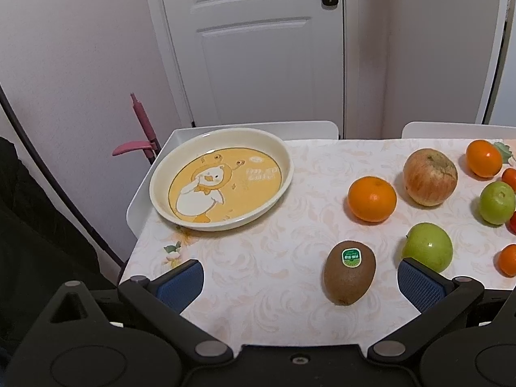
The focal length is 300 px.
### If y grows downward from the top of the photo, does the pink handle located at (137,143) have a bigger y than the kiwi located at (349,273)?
no

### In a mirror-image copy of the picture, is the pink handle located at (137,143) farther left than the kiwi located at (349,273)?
no

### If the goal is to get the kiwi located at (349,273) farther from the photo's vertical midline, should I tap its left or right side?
left

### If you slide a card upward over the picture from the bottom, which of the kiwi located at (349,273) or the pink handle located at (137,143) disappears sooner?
the kiwi

